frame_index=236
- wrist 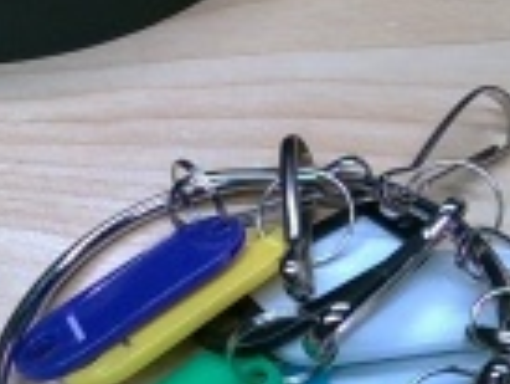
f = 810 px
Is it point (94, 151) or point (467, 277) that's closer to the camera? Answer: Point (467, 277).
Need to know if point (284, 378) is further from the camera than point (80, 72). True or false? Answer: False.
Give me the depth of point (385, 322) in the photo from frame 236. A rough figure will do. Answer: Roughly 0.13 metres.
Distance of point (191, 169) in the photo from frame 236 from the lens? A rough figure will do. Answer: Roughly 0.15 metres.
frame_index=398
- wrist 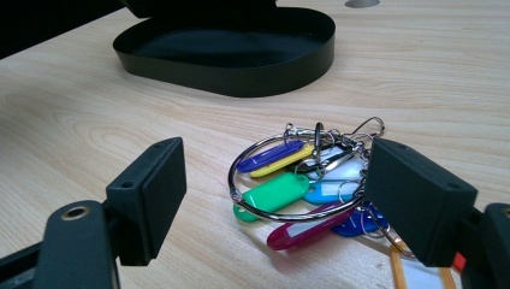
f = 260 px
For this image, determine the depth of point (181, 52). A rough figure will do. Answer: Roughly 0.35 metres.
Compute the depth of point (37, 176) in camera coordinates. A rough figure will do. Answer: Roughly 0.21 metres.
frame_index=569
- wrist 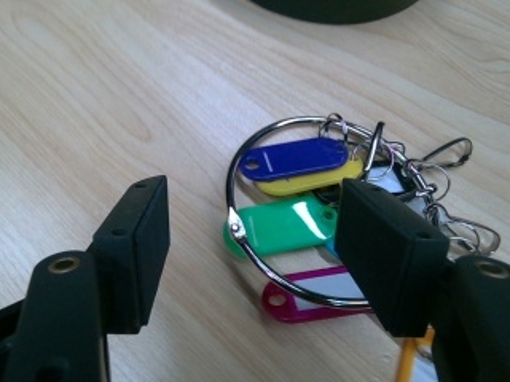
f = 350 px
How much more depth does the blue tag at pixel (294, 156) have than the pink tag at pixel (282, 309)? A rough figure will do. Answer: Roughly 0.02 metres.
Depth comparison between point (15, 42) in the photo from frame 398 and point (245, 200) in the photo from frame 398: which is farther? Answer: Point (15, 42) in the photo from frame 398.
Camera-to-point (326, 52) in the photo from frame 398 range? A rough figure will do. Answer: Roughly 0.24 metres.
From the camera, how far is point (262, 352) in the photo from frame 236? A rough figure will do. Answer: Roughly 0.13 metres.
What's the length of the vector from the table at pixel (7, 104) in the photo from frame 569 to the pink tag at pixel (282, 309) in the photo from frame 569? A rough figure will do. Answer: Roughly 0.15 metres.
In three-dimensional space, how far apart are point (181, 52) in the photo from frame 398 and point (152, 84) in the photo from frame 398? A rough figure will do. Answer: Roughly 0.08 metres.
